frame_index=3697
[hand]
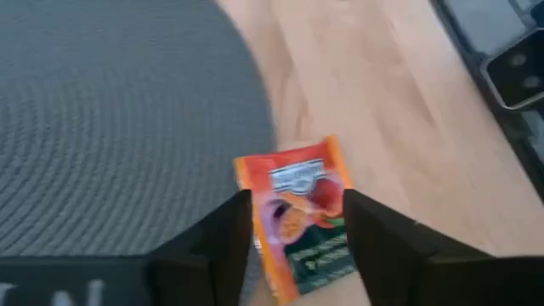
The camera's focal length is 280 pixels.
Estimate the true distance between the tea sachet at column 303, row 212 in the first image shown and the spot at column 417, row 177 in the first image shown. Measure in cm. 9.0 centimeters.
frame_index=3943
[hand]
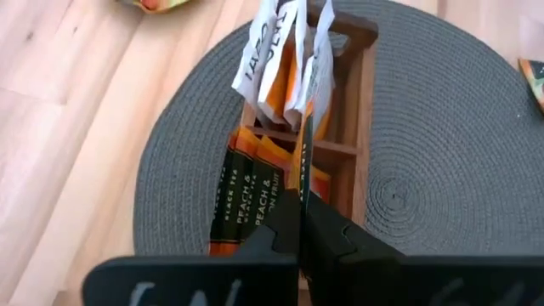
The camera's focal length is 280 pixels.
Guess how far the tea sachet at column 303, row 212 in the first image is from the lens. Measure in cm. 14.1 centimeters.
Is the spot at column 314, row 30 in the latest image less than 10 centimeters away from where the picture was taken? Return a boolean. False
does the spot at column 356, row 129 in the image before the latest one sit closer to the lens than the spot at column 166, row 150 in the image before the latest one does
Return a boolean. False
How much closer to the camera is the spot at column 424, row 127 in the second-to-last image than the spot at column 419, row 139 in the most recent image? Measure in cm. 3.2 centimeters.
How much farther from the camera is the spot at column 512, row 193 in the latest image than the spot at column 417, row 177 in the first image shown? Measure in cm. 4.9 centimeters.
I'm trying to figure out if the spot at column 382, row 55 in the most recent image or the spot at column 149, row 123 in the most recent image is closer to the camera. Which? The spot at column 149, row 123 in the most recent image.
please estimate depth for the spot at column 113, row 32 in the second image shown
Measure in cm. 21.1 centimeters.
